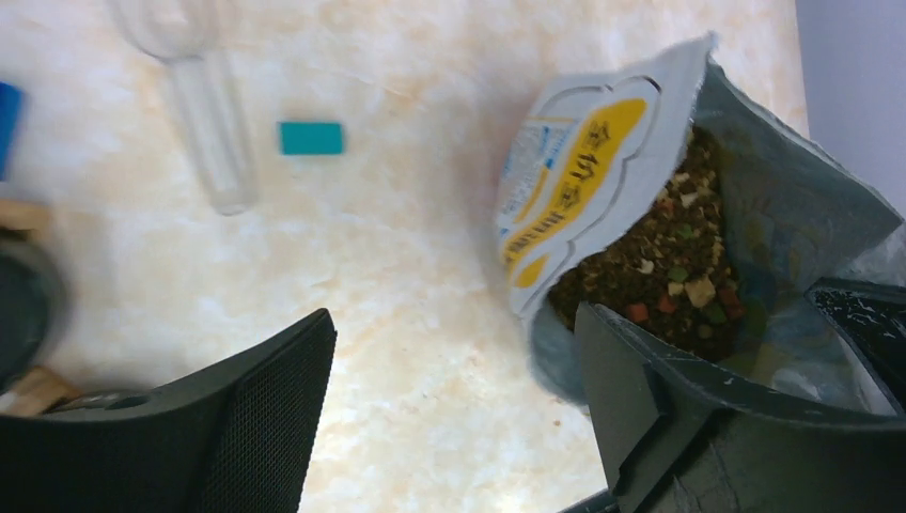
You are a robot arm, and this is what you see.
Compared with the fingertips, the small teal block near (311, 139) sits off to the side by 0.122 metres left.
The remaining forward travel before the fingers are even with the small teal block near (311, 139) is 0.235 metres.
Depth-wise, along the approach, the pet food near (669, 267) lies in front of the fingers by 0.139 metres.
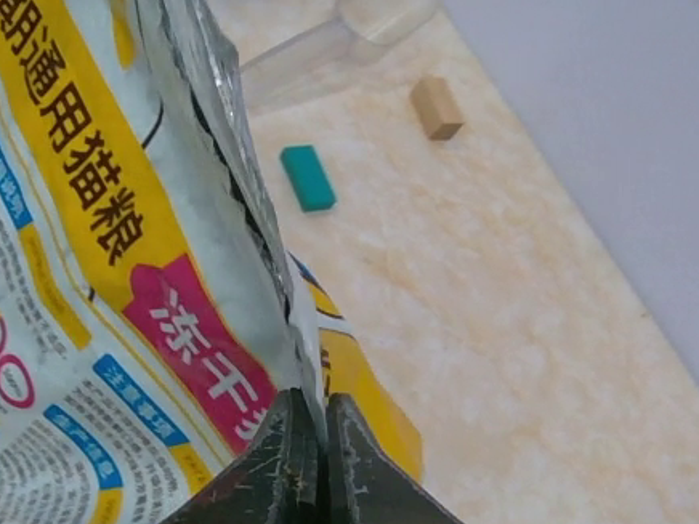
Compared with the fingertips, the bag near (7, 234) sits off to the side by 0.094 metres left.
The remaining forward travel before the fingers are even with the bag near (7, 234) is 0.069 metres.
